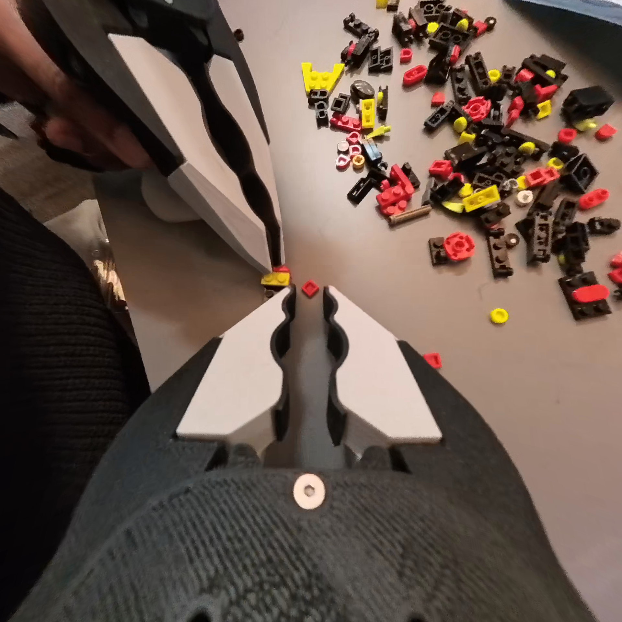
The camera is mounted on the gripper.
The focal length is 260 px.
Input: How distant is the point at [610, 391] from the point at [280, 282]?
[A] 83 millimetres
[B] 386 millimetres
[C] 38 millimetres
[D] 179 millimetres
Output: [D] 179 millimetres
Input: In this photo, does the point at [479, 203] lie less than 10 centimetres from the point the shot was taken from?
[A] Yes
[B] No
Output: [B] No
